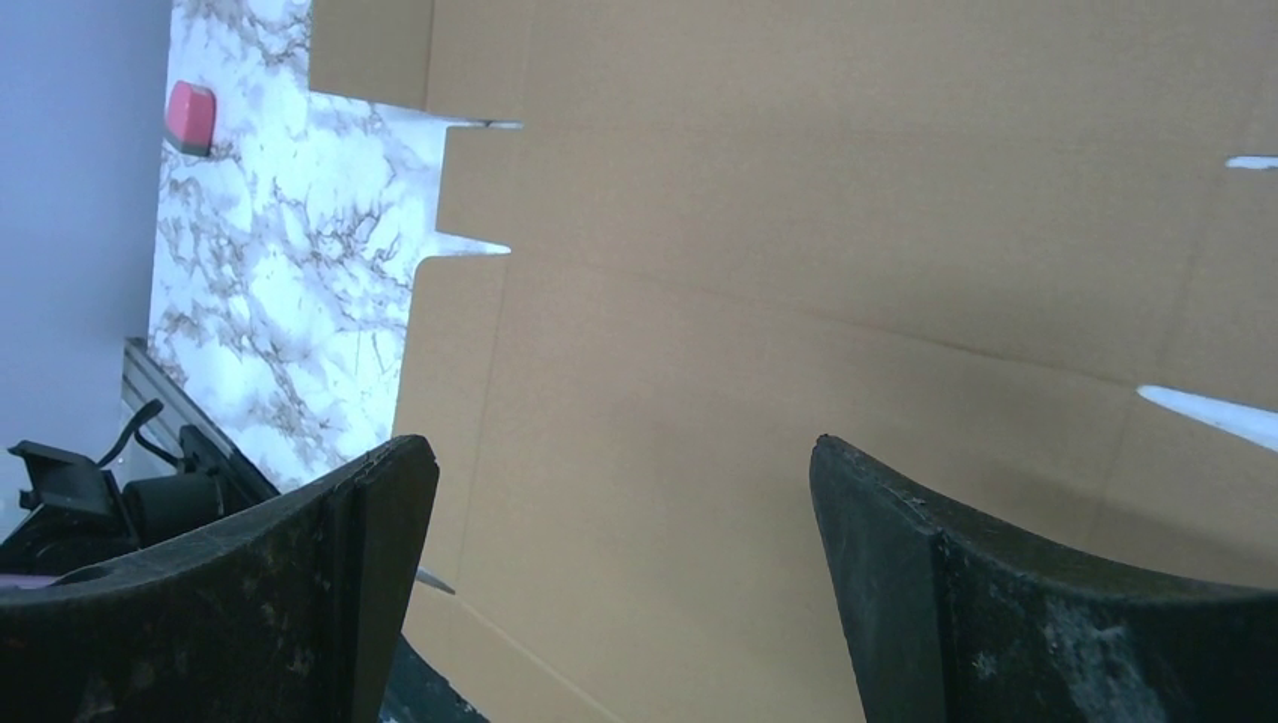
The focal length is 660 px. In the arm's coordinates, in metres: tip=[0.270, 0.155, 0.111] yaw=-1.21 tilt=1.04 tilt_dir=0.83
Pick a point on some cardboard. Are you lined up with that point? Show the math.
Cardboard: pixel (880, 225)
Spot straight below the gripper: (803, 420)
Gap right in the picture ≈ 0.028 m
Gap up in the picture ≈ 0.063 m
Picture right, in the arm's axes = (cos(yaw), sin(yaw)) = (cos(-1.21), sin(-1.21)) = (0.353, -0.936)
Picture up, in the arm's axes = (-sin(yaw), cos(yaw)) = (0.936, 0.353)
Move = gap right × picture right + gap up × picture up = 0.028 × (0.353, -0.936) + 0.063 × (0.936, 0.353) = (0.069, -0.004) m
Target = tip + move = (0.270, 0.155) + (0.069, -0.004) = (0.339, 0.151) m
Length of the move = √(0.069² + (-0.004)²) = 0.069 m
Lined up (within 0.02 m)? 0.069 ≥ 0.02, so no
